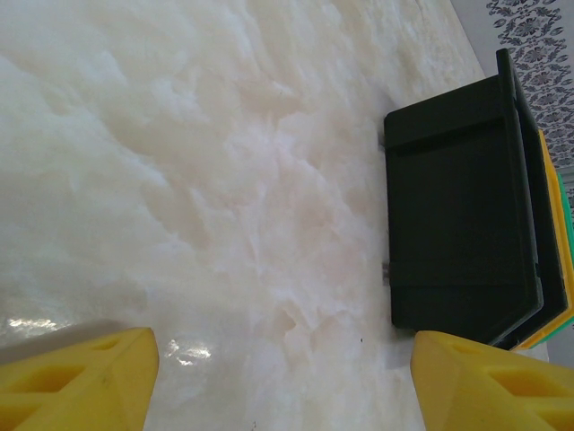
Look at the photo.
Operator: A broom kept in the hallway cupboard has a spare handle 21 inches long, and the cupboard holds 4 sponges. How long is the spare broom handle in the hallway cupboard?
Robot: The spare broom handle is 21 inches long.
Operator: Pick the farther one: the black bin seen at column 457, row 206 or the point at column 205, row 355.
Robot: The black bin seen at column 457, row 206.
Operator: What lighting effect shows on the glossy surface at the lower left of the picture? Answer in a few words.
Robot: Bright reflected glare
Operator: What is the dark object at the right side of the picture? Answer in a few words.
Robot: A black plastic bin
Operator: What depth does the camera see the point at column 118, row 48 at?
Robot: 4.3 in.
Operator: Where along the depth axis is the point at column 178, row 84, counting from the camera?
Robot: 4.9 in.
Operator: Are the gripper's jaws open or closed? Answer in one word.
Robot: Open
